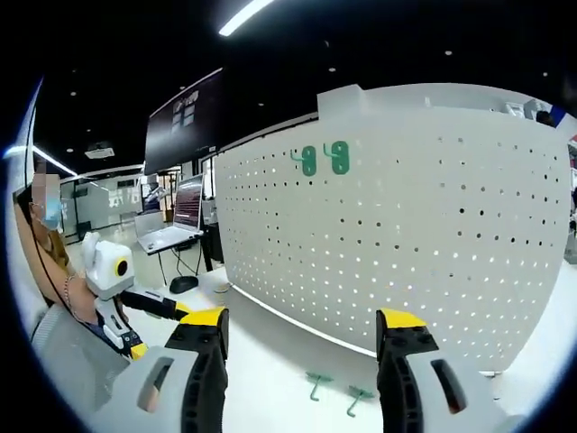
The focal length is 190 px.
dist the spot at [160, 345] to the spot at [370, 308] in cm?
Answer:
approx. 40.7 cm
Which has the larger distance to the camera, the spot at [167, 123] or the spot at [309, 364]?
Answer:
the spot at [167, 123]
From where this photo was taken, how far away is the spot at [369, 244] in cm?
Answer:
approx. 23.6 cm
For my depth test, please say which of the spot at [425, 281] and the spot at [160, 345] is the farther object.
Answer:
the spot at [160, 345]
How far is the spot at [264, 379] from me, looking through this camera in cm?
Answer:
approx. 22.0 cm
How far from the camera would you say the spot at [370, 308] is in cm?
Answer:
approx. 24.8 cm
distance from the spot at [264, 379] to the spot at [167, 123] in cm?
Answer:
approx. 100.4 cm
Judging from the image, how far is the spot at [309, 364] from the spot at [369, 244] in cm?
Answer:
approx. 22.2 cm
